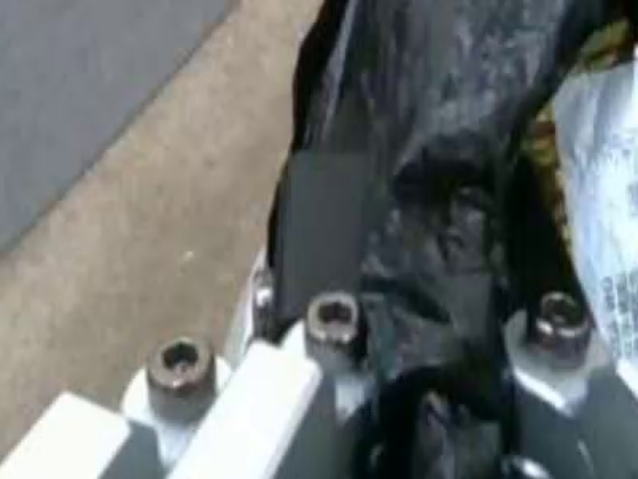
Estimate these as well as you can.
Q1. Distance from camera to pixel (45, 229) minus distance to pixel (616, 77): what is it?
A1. approx. 42.6 cm

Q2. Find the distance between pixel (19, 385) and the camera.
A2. approx. 52.5 cm

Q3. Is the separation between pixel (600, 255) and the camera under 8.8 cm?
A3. no

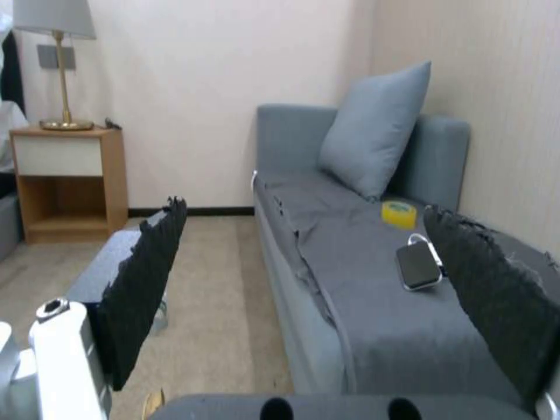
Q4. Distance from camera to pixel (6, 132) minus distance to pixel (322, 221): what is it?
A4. approx. 43.7 cm

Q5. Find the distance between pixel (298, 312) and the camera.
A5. approx. 65.9 cm

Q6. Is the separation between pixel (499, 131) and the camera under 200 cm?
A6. yes

